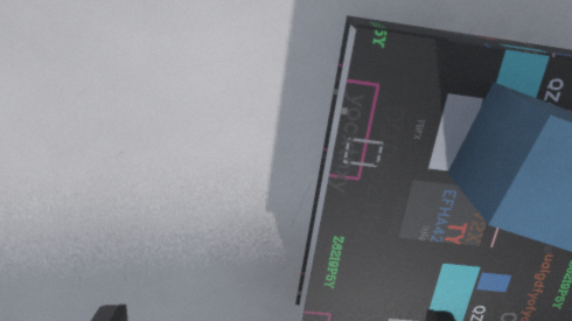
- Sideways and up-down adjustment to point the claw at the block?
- 8.0 centimeters to the right, then 3.3 centimeters up
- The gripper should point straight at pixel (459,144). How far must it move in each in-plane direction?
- 6.7 centimeters to the right, then 2.8 centimeters up
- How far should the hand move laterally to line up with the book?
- 6.4 centimeters to the right
